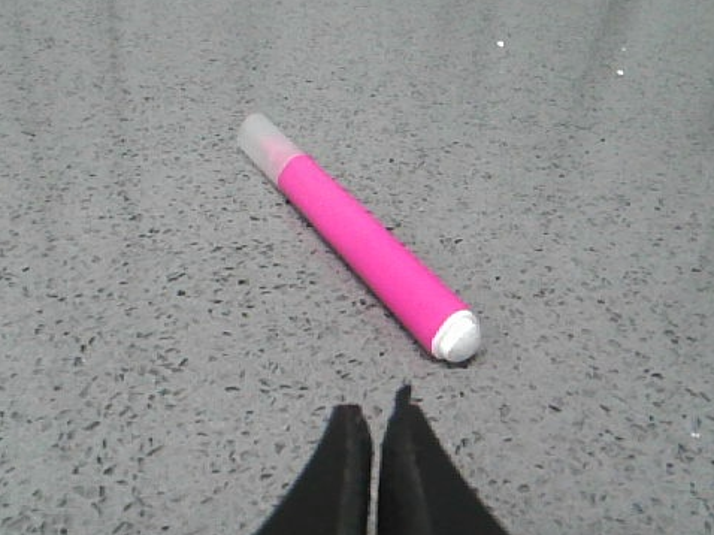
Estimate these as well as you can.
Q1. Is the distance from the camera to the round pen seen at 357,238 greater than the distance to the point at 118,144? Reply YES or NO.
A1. NO

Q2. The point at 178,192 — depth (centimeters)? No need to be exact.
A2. From the viewpoint of this photo, the point at 178,192 is 26 cm away.

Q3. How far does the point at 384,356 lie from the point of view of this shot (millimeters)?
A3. In this image, the depth of the point at 384,356 is roughly 199 mm.

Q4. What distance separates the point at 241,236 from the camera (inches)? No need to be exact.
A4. In camera coordinates, the point at 241,236 has a depth of 9 in.

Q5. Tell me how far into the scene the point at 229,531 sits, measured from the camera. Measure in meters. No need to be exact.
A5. The z-distance from the camera to the point at 229,531 is 0.16 m.

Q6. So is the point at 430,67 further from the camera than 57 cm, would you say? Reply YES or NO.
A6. NO

